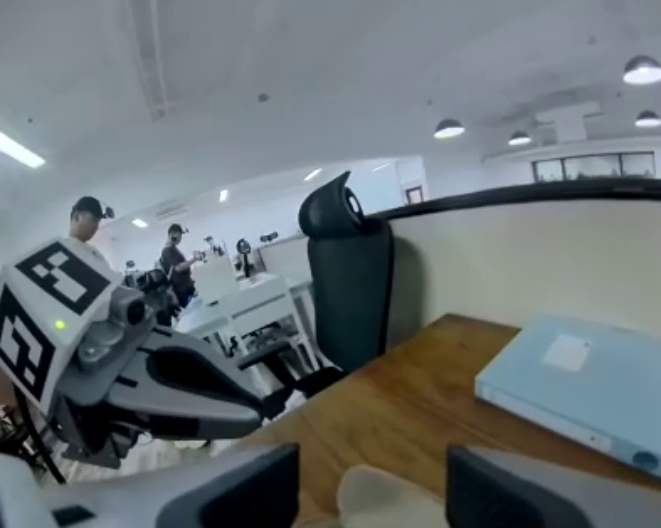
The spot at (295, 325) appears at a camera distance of 150.5cm.
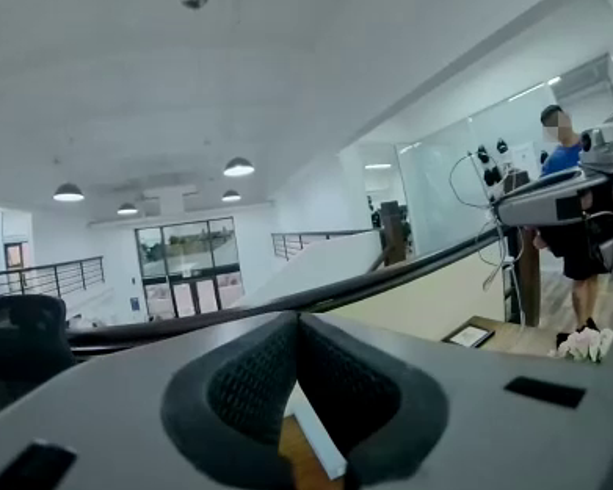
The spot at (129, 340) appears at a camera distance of 47.9cm.
